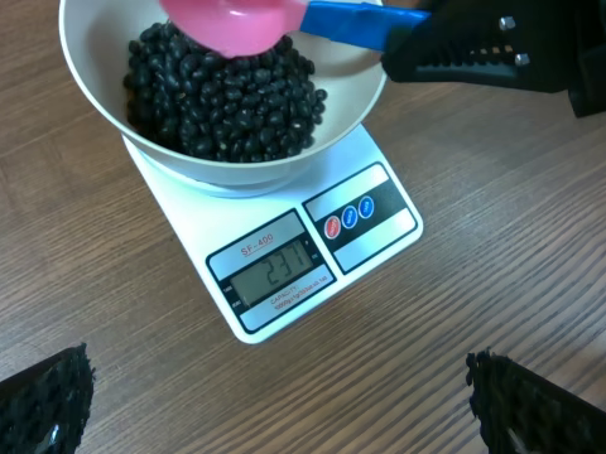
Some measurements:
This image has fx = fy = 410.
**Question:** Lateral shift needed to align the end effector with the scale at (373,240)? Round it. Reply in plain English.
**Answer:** From here, 2 inches to the right.

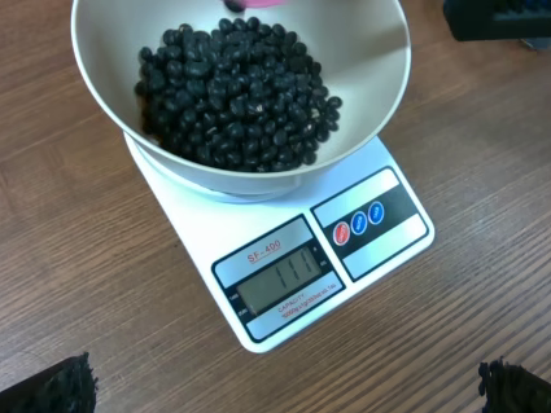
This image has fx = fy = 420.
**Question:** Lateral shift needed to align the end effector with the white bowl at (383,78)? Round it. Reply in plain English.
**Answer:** From here, 2 inches to the right.

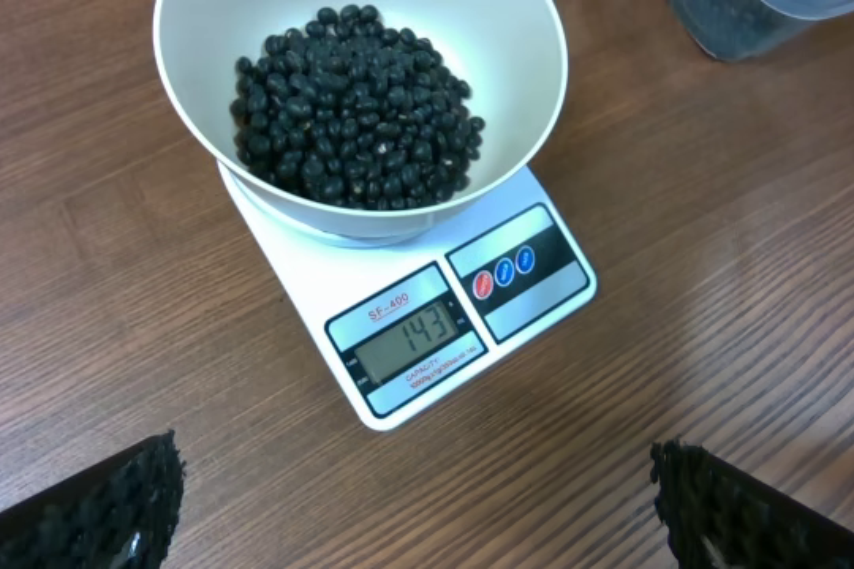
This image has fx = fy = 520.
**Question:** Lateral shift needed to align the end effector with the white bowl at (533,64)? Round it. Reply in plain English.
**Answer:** From here, 2 inches to the right.

